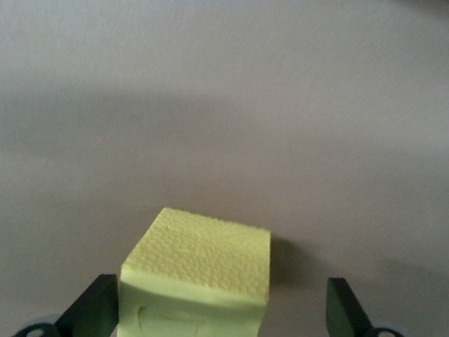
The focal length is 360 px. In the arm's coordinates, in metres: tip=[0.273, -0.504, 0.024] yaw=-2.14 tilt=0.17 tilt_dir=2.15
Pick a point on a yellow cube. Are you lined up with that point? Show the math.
Yellow cube: at (198, 299)
Where the gripper would land: (223, 295)
Gap right in the image ≈ -0.006 m
Gap up in the image ≈ 0.014 m
Image right, in the arm's axes = (cos(yaw), sin(yaw)) = (cos(-2.14), sin(-2.14)) = (-0.539, -0.842)
Image up, in the arm's axes = (-sin(yaw), cos(yaw)) = (0.842, -0.539)
Move = gap right · image right + gap up · image up = -0.006 · (-0.539, -0.842) + 0.014 · (0.842, -0.539) = (0.015, -0.002) m
Target = tip + move = (0.273, -0.504) + (0.015, -0.002) = (0.288, -0.506) m
Length of the move = √(0.015² + (-0.002)²) = 0.015 m
Lined up (within 0.02 m)? 0.015 < 0.02, so yes
